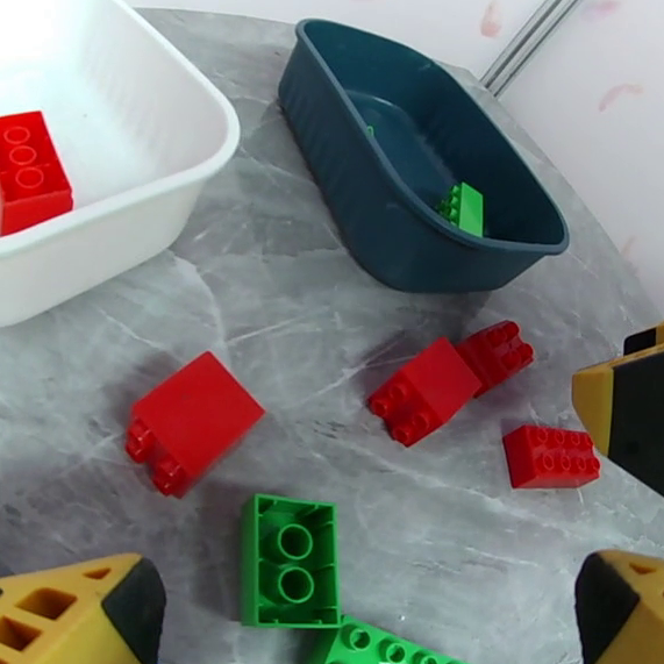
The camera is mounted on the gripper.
is the green brick at (287,535) down or up from the white tray at (142,129) in the photo? one word answer
=> Down
Which way must the green brick at (287,535) move to reach the white tray at (142,129), left or right?
=> Left
Would going 100 millimetres forward take the gripper's fingertips beyond the white tray at (142,129)? True or false?
=> False
